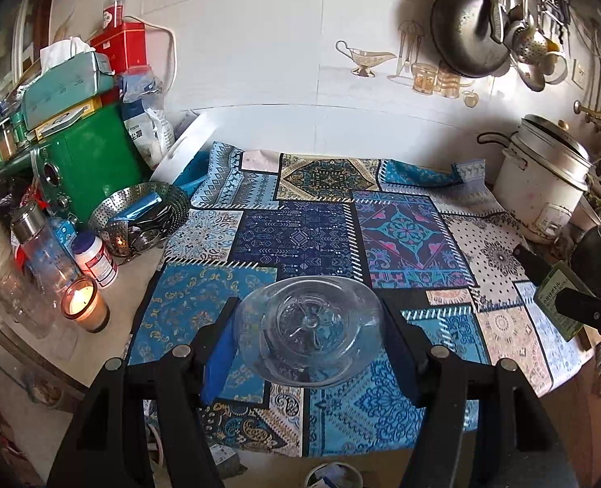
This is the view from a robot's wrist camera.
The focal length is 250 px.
(1) Find the real distance, not the image one, between the spot at pixel (383, 356) and the spot at pixel (146, 194).
Solution: Straight line: 47.2 centimeters.
(2) Find the real distance, not the image one, between the spot at pixel (266, 46) and the spot at pixel (256, 385).
Solution: Straight line: 58.8 centimeters.
(3) Find the real distance, not the image one, between the spot at pixel (347, 151) and the spot at pixel (142, 191).
Solution: Straight line: 46.2 centimeters.
